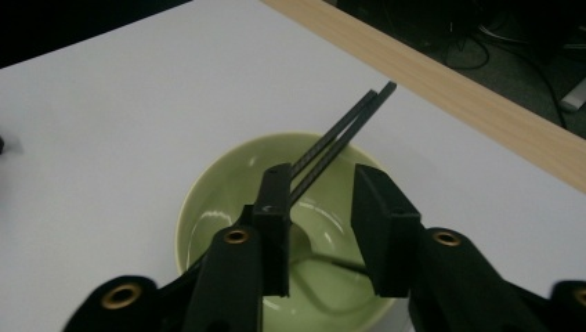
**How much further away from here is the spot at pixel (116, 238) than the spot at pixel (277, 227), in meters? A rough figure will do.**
0.15 meters

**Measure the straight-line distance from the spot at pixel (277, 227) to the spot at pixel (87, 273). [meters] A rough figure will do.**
0.20 meters

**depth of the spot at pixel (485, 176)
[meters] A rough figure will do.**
0.26 meters

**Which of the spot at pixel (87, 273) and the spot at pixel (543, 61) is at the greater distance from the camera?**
The spot at pixel (543, 61)

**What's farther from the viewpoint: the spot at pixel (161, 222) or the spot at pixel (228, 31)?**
The spot at pixel (228, 31)

